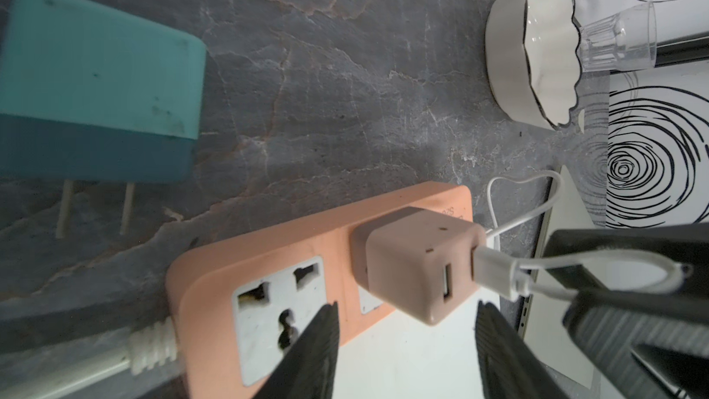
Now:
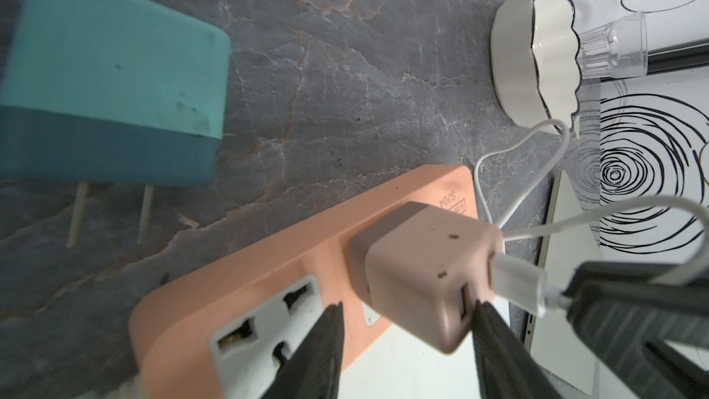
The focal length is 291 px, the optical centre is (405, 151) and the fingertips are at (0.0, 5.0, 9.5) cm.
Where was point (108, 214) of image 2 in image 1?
[97, 207]
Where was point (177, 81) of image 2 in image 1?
[152, 87]
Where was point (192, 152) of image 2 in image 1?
[167, 152]
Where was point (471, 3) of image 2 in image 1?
out of view
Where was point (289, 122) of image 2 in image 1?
[272, 120]
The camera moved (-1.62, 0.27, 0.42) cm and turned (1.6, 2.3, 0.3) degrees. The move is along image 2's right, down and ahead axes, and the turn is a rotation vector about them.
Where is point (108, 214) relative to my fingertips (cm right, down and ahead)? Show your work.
In image 1: (97, 207)
Lens distortion: small
Without the rotation = (97, 207) rotated by (-1.6, -2.3, -0.3) degrees = (69, 220)
Disparity in x = 69 − 108 = -39 px
Pixels from centre = 69 − 405 = -336 px
Depth = (focal length × move right − pixels from centre × move ahead) / disparity = (291 × (-1.62) − (-336) × 0.42) / (-39) = (-471.42 − (-141.12)) / (-39) = -330.3 / (-39) = 8.5 cm
Right of the camera = (x − centre x) × depth / focal length = (108 − 405) × 8.5 / 291 = -8.7 cm
Down from the camera = (y − centre y) × depth / focal length = (214 − 151) × 8.5 / 291 = 1.8 cm
From the fingertips = (right, down, depth) − fingertips = (-8.7, 1.8, 8.5) − (0.0, 5.0, 9.5) = (-8.7, -3.2, -1.0) cm
Between the fingers? no
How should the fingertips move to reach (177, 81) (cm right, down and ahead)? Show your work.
In image 1: (152, 87)
Lens distortion: small
Without the rotation = (152, 87) rotated by (-1.6, -2.3, -0.3) degrees = (132, 95)
Disparity in x = 132 − 177 = -45 px
Pixels from centre = 132 − 405 = -273 px
Depth = (focal length × move right − pixels from centre × move ahead) / disparity = (291 × (-1.62) − (-273) × 0.42) / (-45) = (-471.42 − (-114.66)) / (-45) = -356.76 / (-45) = 7.9 cm
Right of the camera = (x − centre x) × depth / focal length = (177 − 405) × 7.9 / 291 = -6.2 cm
Down from the camera = (y − centre y) × depth / focal length = (81 − 151) × 7.9 / 291 = -1.9 cm
From the fingertips = (right, down, depth) − fingertips = (-6.2, -1.9, 7.9) − (0.0, 5.0, 9.5) = (-6.2, -6.9, -1.6) cm
Between the fingers? no
